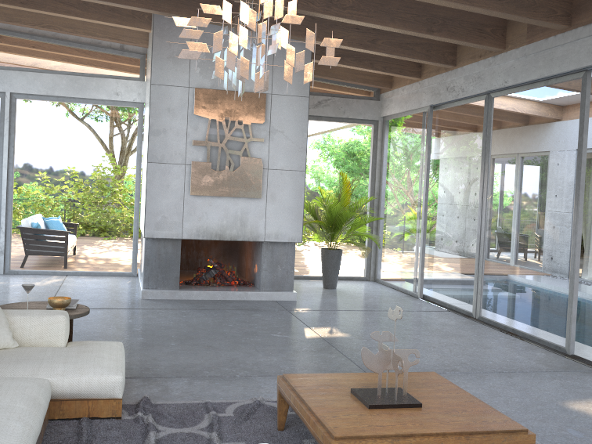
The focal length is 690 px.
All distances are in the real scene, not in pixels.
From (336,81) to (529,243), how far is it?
16.3 ft

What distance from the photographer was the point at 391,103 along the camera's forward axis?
1107 cm

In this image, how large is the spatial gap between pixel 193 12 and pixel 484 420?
19.9ft

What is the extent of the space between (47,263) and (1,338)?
242 inches

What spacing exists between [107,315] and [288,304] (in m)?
2.36

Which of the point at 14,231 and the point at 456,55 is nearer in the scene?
the point at 456,55

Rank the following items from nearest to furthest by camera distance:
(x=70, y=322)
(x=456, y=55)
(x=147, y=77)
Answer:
(x=70, y=322), (x=456, y=55), (x=147, y=77)

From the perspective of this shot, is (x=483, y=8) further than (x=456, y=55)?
No

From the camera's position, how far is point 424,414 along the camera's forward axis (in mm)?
3568

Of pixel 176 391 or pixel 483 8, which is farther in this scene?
pixel 483 8

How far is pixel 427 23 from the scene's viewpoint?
750 centimetres

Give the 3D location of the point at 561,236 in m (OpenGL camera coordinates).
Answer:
(2.64, -0.15, -6.92)

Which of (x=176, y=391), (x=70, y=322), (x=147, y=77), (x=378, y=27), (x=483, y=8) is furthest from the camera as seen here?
(x=147, y=77)

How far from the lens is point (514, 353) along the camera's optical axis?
22.0 ft

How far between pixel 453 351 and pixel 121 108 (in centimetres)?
646

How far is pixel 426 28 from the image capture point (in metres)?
7.50

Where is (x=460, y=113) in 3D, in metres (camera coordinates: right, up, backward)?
(2.15, 1.43, -9.09)

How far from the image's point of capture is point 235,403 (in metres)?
4.69

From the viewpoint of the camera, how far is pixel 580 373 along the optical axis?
239 inches

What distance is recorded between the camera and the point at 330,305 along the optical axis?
8.98 meters

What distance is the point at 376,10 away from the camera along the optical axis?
7351 mm

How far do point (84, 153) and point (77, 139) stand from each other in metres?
0.24

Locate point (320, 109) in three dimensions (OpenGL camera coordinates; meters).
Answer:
(0.40, 1.83, -11.27)
